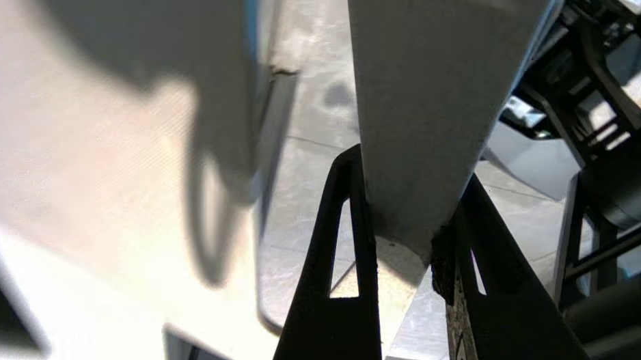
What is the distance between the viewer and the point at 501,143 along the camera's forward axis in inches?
33.28

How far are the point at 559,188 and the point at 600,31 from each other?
0.316 m

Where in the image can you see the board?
[441, 66]

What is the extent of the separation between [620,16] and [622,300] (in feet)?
1.935

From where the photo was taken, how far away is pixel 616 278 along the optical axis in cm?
42.6

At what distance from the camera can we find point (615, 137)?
628 millimetres

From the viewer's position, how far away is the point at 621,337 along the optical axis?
333mm

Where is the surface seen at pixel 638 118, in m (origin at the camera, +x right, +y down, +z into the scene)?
(0.473, -0.092, 0.609)

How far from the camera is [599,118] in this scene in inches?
26.89

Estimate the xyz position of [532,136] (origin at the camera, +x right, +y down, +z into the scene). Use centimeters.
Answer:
(41.1, -8.5, 81.9)

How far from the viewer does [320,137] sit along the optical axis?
1158mm

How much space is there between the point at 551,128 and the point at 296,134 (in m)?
0.626

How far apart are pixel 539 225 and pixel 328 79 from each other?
0.772m

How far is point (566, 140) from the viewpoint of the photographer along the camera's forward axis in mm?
674

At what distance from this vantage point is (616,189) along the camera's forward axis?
578mm
